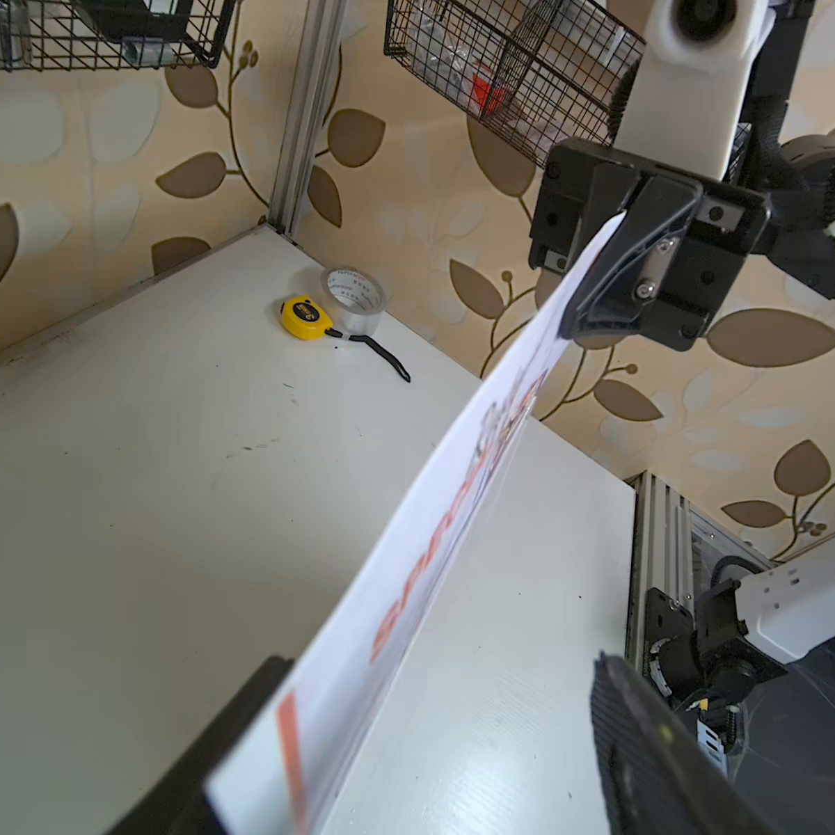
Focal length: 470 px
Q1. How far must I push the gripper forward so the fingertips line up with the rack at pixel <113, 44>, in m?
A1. about 0.224 m

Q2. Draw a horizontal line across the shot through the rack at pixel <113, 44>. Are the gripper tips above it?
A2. no

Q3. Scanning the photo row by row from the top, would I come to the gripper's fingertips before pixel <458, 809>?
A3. yes

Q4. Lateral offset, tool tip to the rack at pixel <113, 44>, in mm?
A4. left: 167 mm

